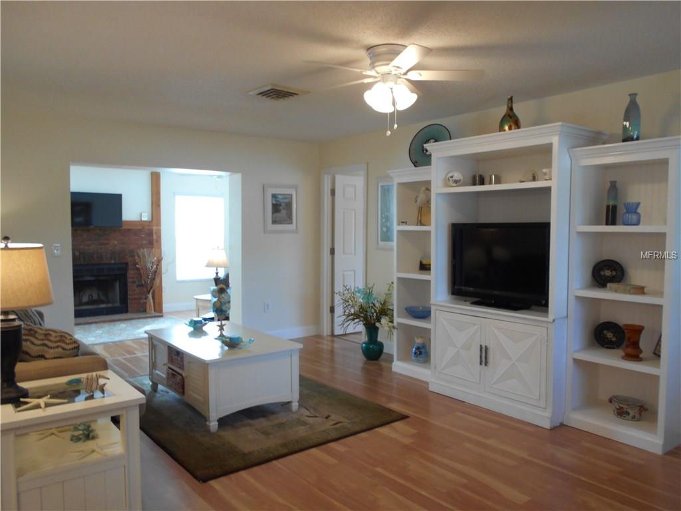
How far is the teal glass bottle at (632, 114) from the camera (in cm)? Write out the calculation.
Opposite edges: (633, 92), (630, 141)
True span ≈ 32.1 cm
Apparent span = √((633 − 630)² + (141 − 92)²) = 49 px
Focal length ≈ 510 px
Distance from the camera = focal length × true span / apparent span = 510 × 32.1 / 49 = 334.1 cm
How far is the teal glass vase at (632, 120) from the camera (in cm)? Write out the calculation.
Opposite edges: (633, 92), (630, 141)
True span ≈ 32.0 cm
Apparent span = √((633 − 630)² + (141 − 92)²) = 49 px
Distance from the camera = focal length × true span / apparent span = 510 × 32.0 / 49 = 333.1 cm
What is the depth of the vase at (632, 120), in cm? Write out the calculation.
Opposite edges: (633, 92), (630, 141)
True span ≈ 31.9 cm
Apparent span = √((633 − 630)² + (141 − 92)²) = 49 px
Distance from the camera = focal length × true span / apparent span = 510 × 31.9 / 49 = 332.0 cm
